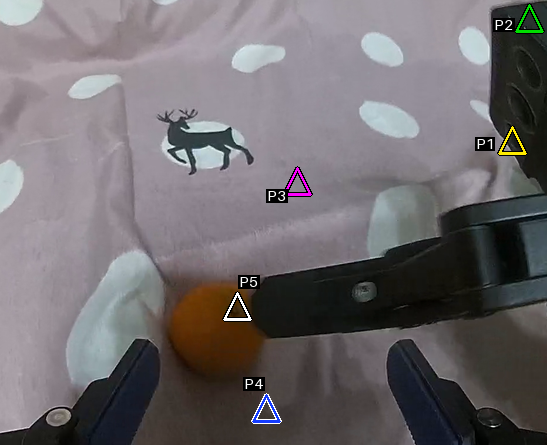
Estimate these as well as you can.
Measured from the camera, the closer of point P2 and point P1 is point P2.
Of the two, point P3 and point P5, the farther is point P3.
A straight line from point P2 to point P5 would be 16 cm long.
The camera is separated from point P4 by 15 cm.
